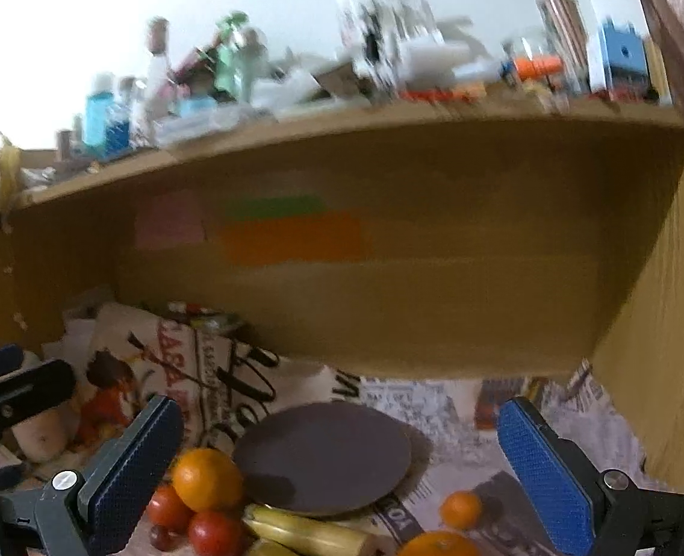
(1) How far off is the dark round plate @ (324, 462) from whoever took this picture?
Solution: 37.7 centimeters
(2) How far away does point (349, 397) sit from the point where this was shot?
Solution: 49.3 centimeters
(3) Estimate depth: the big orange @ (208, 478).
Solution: 27.1 centimeters
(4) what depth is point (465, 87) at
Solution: 22.0 centimeters
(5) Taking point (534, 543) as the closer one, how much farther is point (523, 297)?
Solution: 21.9 centimeters
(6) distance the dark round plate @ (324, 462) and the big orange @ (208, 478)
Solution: 14.7 centimeters
